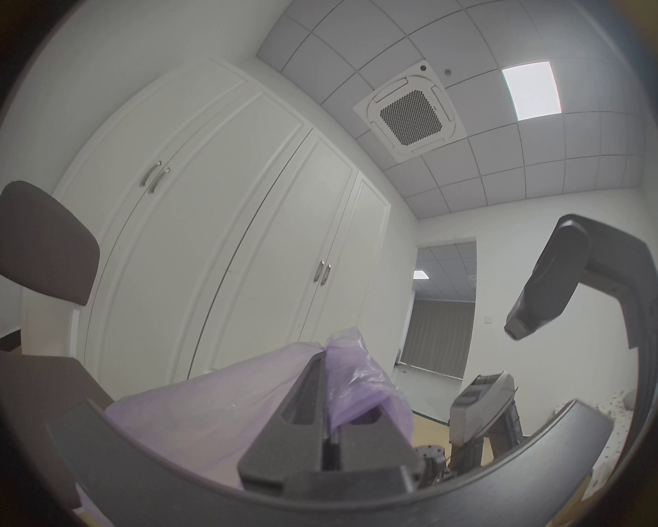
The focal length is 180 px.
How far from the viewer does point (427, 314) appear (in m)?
6.24

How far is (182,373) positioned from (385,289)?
208.4cm

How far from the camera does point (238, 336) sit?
1.960 ft

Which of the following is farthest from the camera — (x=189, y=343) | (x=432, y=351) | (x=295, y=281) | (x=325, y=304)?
(x=432, y=351)

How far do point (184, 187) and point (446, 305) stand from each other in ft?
24.73

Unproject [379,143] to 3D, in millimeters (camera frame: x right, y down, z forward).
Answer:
(621, -1494, 1891)

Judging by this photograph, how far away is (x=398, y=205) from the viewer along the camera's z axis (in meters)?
2.52

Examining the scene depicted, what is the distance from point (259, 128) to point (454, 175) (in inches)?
91.57

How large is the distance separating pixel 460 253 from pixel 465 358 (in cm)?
390.5

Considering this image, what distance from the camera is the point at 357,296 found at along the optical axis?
3.305 feet

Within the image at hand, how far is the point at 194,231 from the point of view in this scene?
519mm

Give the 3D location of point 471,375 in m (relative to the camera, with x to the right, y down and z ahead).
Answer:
(1.556, 1.219, 1.406)

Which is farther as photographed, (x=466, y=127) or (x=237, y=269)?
(x=466, y=127)

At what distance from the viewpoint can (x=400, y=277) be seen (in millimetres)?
2400

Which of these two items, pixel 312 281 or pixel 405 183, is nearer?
pixel 312 281

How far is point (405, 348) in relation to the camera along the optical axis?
19.819 ft

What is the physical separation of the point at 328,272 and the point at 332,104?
6.515ft

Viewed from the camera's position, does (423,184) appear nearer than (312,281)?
No

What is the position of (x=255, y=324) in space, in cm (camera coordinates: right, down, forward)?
(-28.8, 23.3, 64.2)

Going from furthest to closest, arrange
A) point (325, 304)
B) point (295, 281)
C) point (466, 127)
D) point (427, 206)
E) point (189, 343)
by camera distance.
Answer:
point (427, 206) → point (466, 127) → point (325, 304) → point (295, 281) → point (189, 343)

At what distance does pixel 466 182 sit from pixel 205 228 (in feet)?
9.08

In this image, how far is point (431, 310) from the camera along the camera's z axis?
6186 millimetres

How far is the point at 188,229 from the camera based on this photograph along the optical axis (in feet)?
1.66
